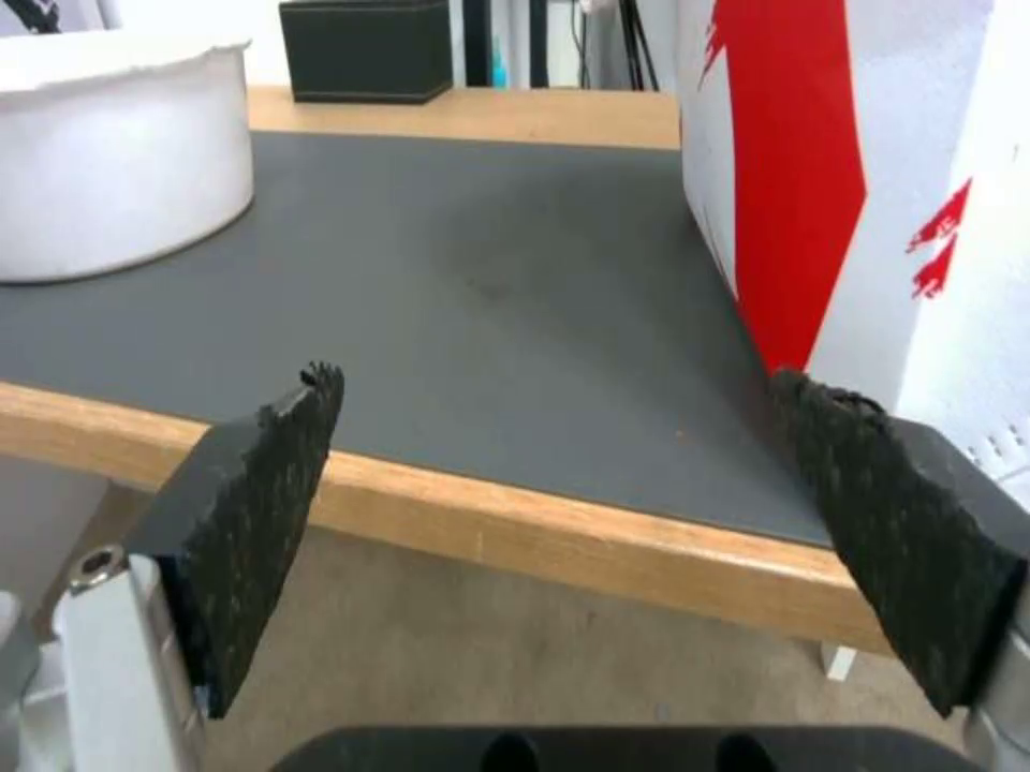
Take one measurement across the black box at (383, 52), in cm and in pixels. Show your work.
Physical size ≈ 22.3 cm
Edges: (287, 52), (450, 52)
Apparent size = 450 - 287 = 163 px
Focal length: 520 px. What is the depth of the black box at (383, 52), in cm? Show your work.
Depth = focal length * physical size / apparent size = 520 * 22.3 / 163 = 71.1 cm
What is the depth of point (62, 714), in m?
0.063
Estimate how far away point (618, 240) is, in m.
0.360
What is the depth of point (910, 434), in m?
0.092
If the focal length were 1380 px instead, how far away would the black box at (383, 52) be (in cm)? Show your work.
Depth = focal length * physical size / apparent size = 1380 * 22.3 / 163 = 188.8 cm
